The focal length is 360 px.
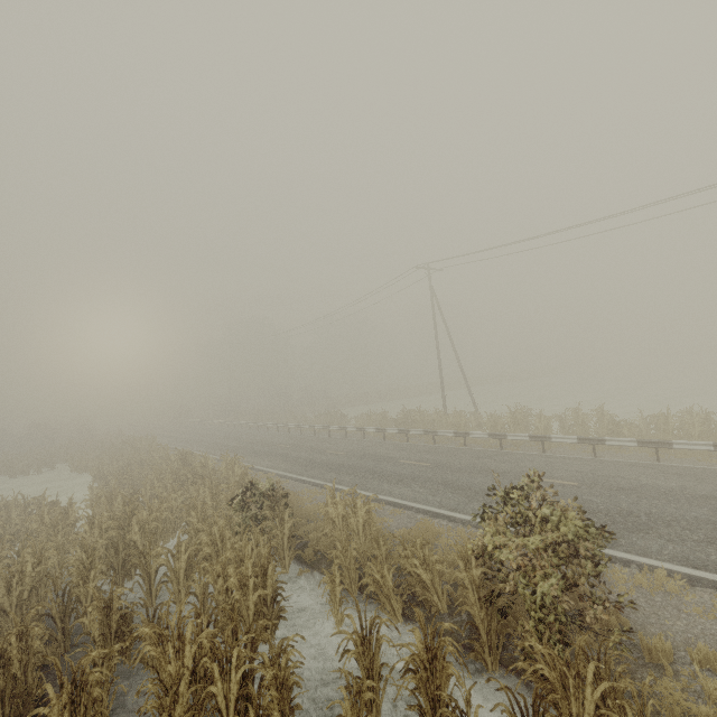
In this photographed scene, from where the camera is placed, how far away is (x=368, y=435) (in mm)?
26625

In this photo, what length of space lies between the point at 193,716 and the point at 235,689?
1159mm

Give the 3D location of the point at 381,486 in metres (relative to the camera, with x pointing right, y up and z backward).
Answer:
(0.90, -5.04, -14.08)

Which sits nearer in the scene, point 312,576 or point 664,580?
point 664,580

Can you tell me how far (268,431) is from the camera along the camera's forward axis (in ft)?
112

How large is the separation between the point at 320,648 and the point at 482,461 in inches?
420

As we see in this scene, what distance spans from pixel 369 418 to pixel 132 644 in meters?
19.8

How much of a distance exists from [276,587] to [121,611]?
2.84 meters

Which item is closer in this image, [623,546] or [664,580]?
[664,580]

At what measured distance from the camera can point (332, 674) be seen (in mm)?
6215

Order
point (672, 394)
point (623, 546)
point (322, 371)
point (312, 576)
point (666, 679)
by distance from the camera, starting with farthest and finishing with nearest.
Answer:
point (322, 371)
point (672, 394)
point (312, 576)
point (623, 546)
point (666, 679)

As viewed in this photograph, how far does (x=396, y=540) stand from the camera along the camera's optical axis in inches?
393

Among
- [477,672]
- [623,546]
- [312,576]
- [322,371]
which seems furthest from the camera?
[322,371]

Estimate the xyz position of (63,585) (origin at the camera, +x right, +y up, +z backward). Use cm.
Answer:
(-858, -659, -1041)

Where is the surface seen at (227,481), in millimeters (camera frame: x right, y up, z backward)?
(-5882, -5528, -16156)

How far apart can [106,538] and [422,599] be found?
9.34m

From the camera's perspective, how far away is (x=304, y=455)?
21203 mm

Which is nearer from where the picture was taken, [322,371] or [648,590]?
[648,590]

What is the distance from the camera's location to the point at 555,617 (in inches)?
201
